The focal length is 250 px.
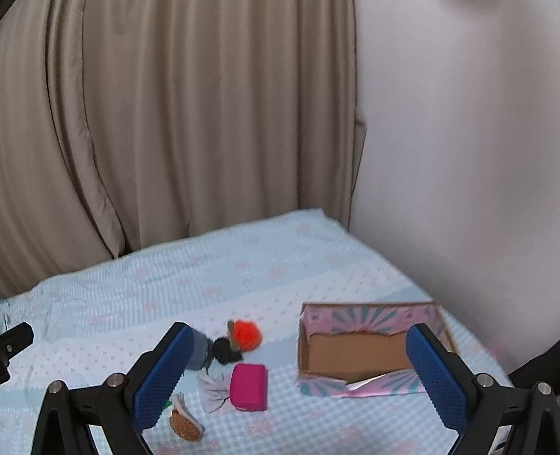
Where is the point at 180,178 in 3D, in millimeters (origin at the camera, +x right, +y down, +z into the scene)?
(-389, -198, 916)

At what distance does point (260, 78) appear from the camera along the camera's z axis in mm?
812

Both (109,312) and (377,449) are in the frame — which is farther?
(109,312)

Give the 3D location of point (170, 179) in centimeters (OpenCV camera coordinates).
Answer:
(-42.1, -18.9, 89.2)

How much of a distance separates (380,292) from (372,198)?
1.541ft

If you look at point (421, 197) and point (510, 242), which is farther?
point (421, 197)

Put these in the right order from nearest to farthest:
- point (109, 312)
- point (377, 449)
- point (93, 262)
point (377, 449) → point (109, 312) → point (93, 262)

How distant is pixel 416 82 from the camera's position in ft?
2.032

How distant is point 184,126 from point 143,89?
0.722 feet

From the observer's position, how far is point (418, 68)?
586mm

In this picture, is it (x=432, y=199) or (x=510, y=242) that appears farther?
(x=432, y=199)

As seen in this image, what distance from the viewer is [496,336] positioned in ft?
1.629

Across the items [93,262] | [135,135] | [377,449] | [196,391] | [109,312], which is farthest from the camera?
[93,262]

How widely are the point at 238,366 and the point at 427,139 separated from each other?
2.701 feet

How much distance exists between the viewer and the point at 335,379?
0.366m

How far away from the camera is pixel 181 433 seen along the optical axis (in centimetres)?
32.4

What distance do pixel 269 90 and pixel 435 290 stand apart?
96.1 centimetres

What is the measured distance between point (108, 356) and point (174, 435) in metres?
0.303

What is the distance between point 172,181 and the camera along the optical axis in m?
0.900

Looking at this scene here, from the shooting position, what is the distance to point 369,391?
1.228 feet

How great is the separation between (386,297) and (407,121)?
582mm

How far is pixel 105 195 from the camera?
0.774 meters

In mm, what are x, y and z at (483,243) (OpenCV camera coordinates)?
(579, 30, 540)
